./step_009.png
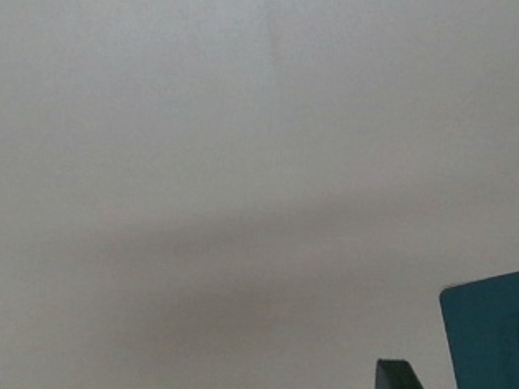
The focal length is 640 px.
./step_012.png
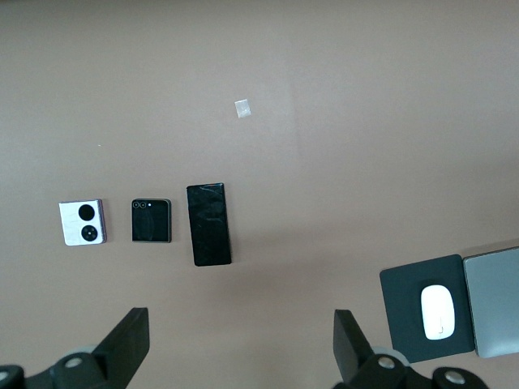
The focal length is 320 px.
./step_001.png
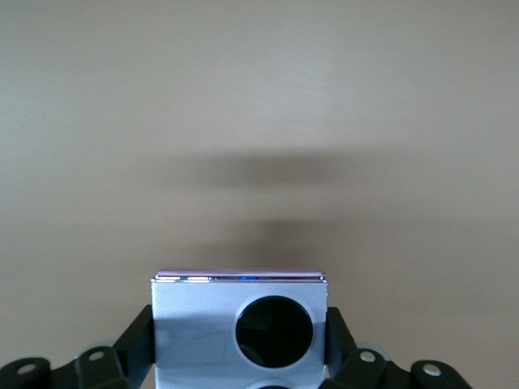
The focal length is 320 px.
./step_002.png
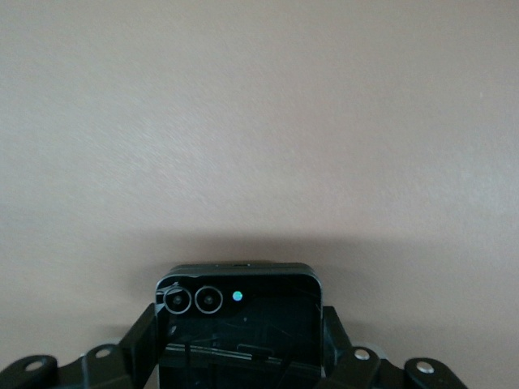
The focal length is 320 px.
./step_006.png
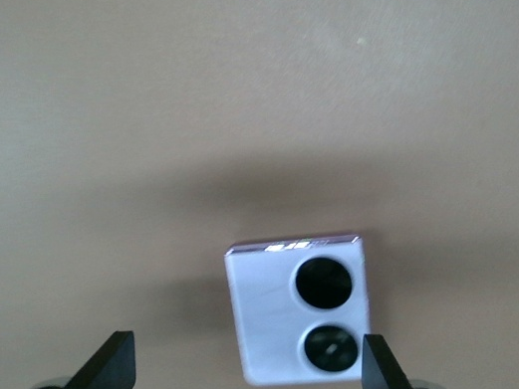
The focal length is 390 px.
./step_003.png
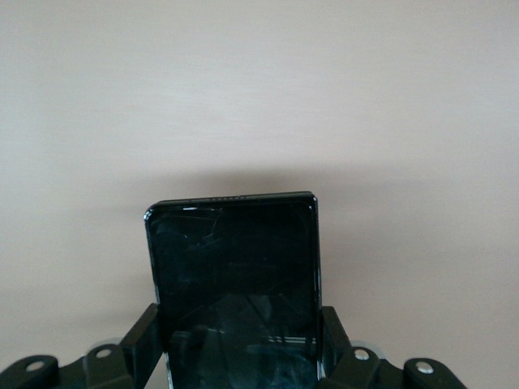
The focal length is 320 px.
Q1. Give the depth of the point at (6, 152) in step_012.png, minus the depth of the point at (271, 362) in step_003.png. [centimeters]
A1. 45.5cm

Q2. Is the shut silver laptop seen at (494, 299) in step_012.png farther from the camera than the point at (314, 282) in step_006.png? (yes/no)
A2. Yes

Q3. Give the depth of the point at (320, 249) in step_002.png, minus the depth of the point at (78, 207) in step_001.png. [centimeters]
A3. -13.7cm

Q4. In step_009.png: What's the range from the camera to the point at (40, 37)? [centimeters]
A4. 58.6cm

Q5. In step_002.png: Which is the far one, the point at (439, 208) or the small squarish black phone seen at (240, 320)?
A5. The point at (439, 208)

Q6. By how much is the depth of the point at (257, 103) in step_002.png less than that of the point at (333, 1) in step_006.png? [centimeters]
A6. 3.1cm

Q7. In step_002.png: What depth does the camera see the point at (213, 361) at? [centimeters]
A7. 13.4cm

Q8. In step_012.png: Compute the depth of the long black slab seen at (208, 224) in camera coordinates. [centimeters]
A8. 59.8cm

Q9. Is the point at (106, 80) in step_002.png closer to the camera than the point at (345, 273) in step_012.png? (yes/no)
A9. Yes

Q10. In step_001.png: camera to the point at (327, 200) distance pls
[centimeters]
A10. 28.0cm

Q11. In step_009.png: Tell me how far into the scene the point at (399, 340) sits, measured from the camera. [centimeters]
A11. 65.3cm

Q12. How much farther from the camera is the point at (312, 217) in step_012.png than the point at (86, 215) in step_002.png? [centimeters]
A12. 44.8cm

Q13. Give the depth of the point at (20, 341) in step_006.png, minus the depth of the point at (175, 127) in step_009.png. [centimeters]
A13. -35.6cm

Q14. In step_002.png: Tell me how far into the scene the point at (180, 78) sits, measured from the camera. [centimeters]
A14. 15.9cm

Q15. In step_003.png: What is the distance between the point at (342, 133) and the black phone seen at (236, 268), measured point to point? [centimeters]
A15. 12.8cm

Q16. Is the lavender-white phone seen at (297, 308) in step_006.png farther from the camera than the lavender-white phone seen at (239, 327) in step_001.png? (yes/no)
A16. Yes

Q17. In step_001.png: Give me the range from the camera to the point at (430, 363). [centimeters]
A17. 10.0cm

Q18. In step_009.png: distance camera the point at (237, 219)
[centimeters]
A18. 62.6cm

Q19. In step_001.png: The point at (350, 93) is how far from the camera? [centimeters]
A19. 25.9cm

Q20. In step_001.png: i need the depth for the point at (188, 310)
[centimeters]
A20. 12.9cm

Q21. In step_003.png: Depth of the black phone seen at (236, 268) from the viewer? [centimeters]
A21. 13.1cm

